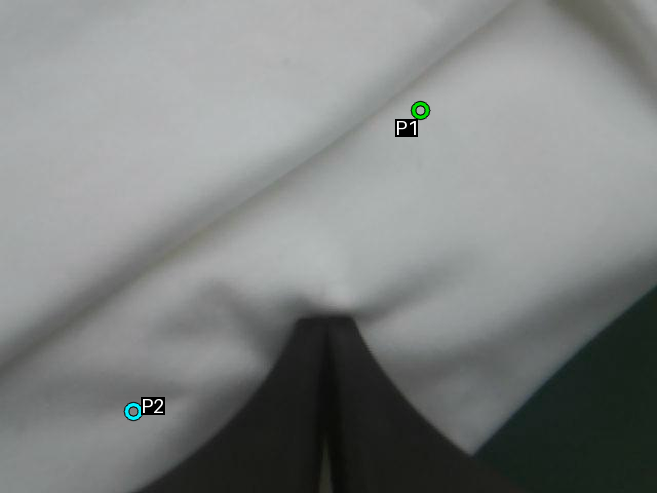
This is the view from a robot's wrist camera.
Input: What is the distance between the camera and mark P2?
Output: 4.4 in
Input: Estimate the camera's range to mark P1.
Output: 5.0 in
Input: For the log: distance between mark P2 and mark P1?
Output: 3.8 in
